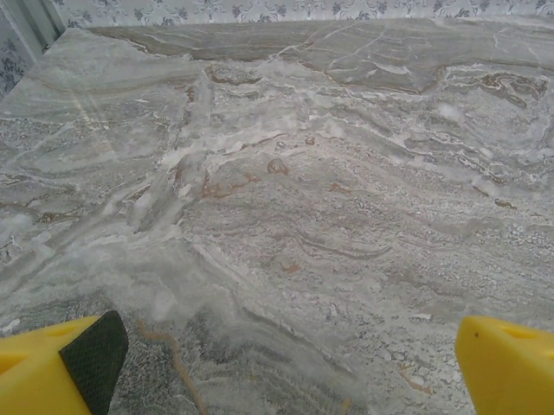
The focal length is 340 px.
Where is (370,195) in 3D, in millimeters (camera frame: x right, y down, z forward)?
(54, -7, 208)

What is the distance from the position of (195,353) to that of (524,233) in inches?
7.27

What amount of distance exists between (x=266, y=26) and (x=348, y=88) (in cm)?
14.2

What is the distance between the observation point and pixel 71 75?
0.311 metres

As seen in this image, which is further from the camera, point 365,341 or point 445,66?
point 445,66

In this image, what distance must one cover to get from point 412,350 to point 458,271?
50 millimetres

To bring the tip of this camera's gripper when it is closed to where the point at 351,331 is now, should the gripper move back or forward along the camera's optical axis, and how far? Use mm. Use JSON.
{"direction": "forward", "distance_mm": 64}

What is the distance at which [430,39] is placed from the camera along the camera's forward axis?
13.00 inches

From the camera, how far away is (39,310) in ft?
0.554

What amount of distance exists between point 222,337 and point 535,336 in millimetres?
122

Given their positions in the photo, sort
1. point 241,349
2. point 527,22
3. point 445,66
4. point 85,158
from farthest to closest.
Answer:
point 527,22
point 445,66
point 85,158
point 241,349

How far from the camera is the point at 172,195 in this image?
0.214 meters

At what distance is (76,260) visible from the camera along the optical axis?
18.6 centimetres

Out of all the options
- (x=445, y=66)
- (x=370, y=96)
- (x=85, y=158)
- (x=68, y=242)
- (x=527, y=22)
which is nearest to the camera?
(x=68, y=242)

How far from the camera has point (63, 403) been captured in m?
0.071

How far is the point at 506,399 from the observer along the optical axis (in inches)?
2.86

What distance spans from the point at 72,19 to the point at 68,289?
369 millimetres

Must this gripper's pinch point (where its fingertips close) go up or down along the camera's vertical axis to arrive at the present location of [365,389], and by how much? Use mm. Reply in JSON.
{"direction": "down", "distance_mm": 41}

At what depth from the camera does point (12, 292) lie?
17.5 cm

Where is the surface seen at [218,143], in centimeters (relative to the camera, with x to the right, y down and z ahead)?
(-4.5, -4.6, 24.3)

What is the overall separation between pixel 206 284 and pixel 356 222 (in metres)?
0.090

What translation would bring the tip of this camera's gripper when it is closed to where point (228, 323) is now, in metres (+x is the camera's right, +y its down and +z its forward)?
(-0.027, 0.020, 0.069)

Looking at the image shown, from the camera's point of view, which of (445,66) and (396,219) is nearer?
(396,219)

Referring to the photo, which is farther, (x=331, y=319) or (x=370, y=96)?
(x=370, y=96)

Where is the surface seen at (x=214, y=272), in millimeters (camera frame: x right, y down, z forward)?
(-35, 34, 179)

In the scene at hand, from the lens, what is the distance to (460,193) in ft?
0.677

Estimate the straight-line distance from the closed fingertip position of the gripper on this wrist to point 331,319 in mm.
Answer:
74
